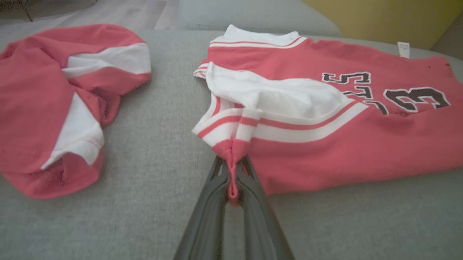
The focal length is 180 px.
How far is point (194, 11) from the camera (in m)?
0.540
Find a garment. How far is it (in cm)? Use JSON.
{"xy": [73, 67], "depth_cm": 15.0}
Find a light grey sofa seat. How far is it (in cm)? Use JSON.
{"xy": [275, 16], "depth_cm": 55.3}
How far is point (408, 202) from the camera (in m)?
0.139
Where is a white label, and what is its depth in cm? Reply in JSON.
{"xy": [404, 45], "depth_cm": 41.4}
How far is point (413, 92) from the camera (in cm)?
20.9
